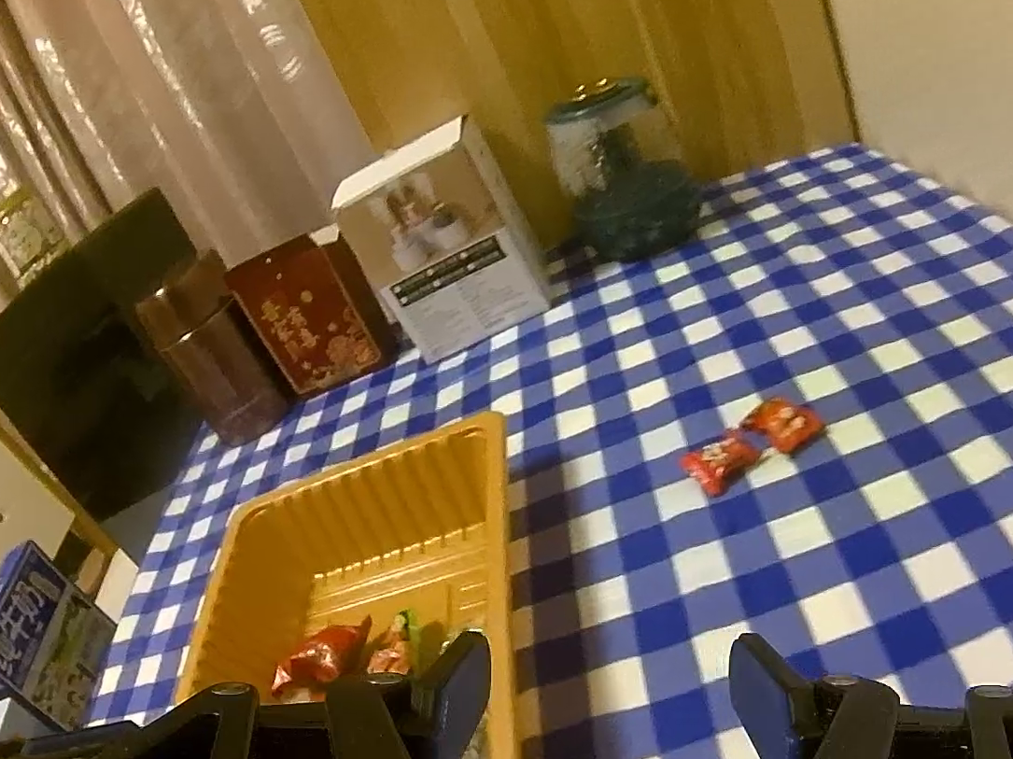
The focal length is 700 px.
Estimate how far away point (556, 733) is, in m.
0.32
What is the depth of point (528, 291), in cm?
63.0
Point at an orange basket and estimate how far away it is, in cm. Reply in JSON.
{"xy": [406, 527], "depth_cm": 46.7}
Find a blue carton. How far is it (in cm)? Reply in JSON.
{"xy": [38, 641], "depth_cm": 74.0}
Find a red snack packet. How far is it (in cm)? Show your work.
Position in the image: (723, 460)
Opposite edges: (696, 480), (742, 438)
Apparent size = √((742 - 696)² + (480 - 438)²) = 62 px
True size ≈ 3.7 cm
Depth = focal length · true size / apparent size = 700 · 3.7 / 62 = 41.8 cm
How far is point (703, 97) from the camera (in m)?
0.67
